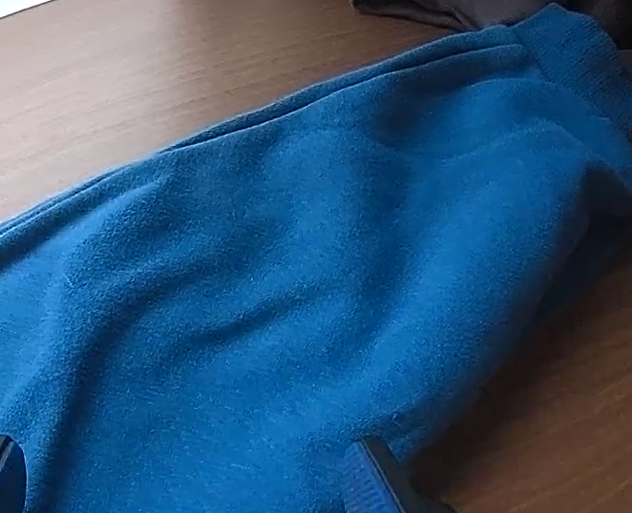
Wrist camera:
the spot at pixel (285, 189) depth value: 18.3 cm
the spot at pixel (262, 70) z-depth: 24.4 cm
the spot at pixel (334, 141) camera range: 19.2 cm
